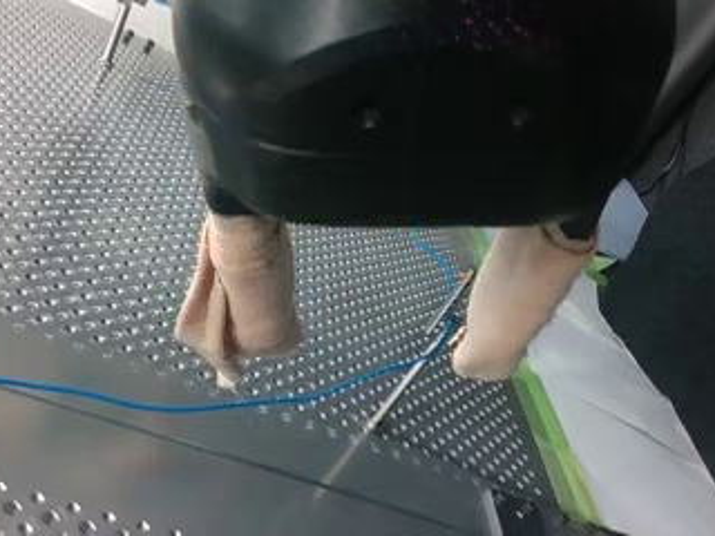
So how far away from us is the thin post at x=401, y=387 in this picture?
(A) 32.7 inches
(B) 21.3 inches
Answer: B
42 inches: is point x=264, y=458 farther than that from the camera?
(A) Yes
(B) No
Answer: B
Determine whether point x=416, y=322 or point x=184, y=400 is closer to the camera.
(A) point x=184, y=400
(B) point x=416, y=322
Answer: A
Tell me if point x=620, y=492 is beyond 10 inches from the camera.
(A) No
(B) Yes
Answer: B
Distance of point x=135, y=108 from the lens?
(A) 31.7 inches
(B) 55.4 inches
Answer: A
How far away does point x=389, y=443 sit from the point where this was shot?
(A) 46.2 inches
(B) 21.9 inches
(C) 204.7 inches
(D) 97.2 inches
Answer: B
Compute the depth of point x=231, y=407 in camera coordinates.
(A) 13.0 inches
(B) 19.5 inches
(C) 8.7 inches
Answer: B
Measure how far the thin post at x=401, y=387 and point x=135, y=108 are from each other.
(A) 39.0 inches
(B) 19.2 inches
Answer: B
